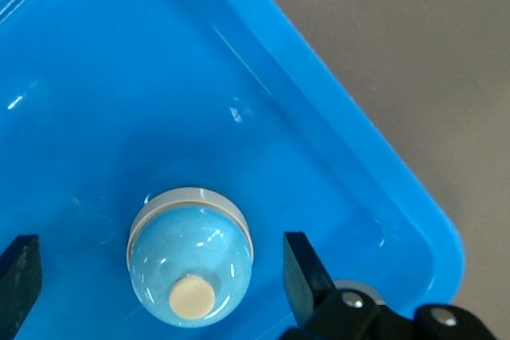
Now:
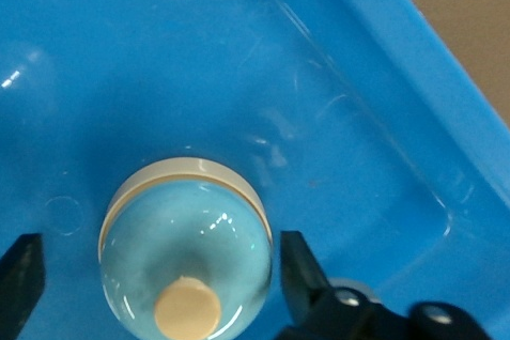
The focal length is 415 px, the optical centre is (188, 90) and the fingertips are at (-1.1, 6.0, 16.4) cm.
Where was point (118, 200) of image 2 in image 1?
[141, 219]
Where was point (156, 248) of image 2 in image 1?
[169, 254]
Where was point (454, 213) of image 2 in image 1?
[386, 228]
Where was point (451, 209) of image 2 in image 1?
[384, 225]
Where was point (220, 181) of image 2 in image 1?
[215, 206]
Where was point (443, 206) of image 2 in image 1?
[378, 223]
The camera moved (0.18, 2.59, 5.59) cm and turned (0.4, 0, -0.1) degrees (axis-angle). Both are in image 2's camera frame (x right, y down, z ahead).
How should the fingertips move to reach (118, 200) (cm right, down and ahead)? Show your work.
Same point in image 1: (141, 219)
Lens distortion: small
With the camera's turn undone = (141, 219) rotated by (-0.4, 0, 0.1) degrees = (141, 222)
Parallax in x = 141 - 118 = 23 px
Pixels from centre = 141 - 188 = -47 px
Depth = (focal length * move right - pixels from centre * move ahead) / parallax = (415 * 0.18 - (-47) * 5.59) / 23 = (74.7 - (-262.73)) / 23 = 337.43 / 23 = 14.7 cm
Right of the camera = (x - centre x) * depth / focal length = (118 - 188) * 14.7 / 415 = -2.5 cm
Down from the camera = (y - centre y) * depth / focal length = (200 - 90) * 14.7 / 415 = 3.9 cm
From the fingertips = (right, down, depth) - fingertips = (-2.5, 3.9, 14.7) - (-1.1, 6.0, 16.4) = (-1.4, -2.1, -1.7) cm
Would the fingertips close on that exact spot? no
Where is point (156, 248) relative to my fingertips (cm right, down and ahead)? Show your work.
Same point in image 1: (169, 254)
Lens distortion: small, but the parallax is too slight for a reliable depth
Estimated depth ~ 12.8 cm
Right of the camera = (x - centre x) * depth / focal length = (156 - 188) * 12.8 / 415 = -1.0 cm
Down from the camera = (y - centre y) * depth / focal length = (248 - 90) * 12.8 / 415 = 4.9 cm
From the fingertips = (right, down, depth) - fingertips = (-1.0, 4.9, 12.8) - (-1.1, 6.0, 16.4) = (0.1, -1.1, -3.6) cm
Would the fingertips close on that exact spot? maybe
